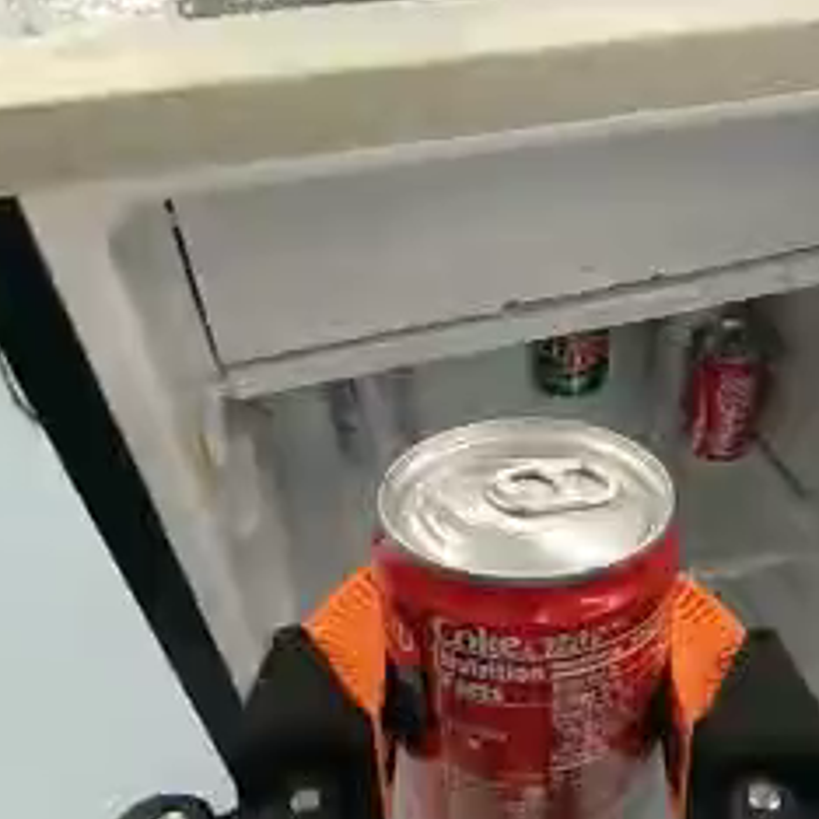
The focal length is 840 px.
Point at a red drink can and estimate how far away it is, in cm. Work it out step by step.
Position in the image: (526, 677)
Edges: (404, 684), (659, 684)
Size in the image = 659 - 404 = 255 px
Physical size ≈ 4.9 cm
Distance = focal length × physical size / size in the image = 840 × 4.9 / 255 = 16.1 cm
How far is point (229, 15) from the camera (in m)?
0.241
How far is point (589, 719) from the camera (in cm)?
15.8
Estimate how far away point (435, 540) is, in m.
0.151
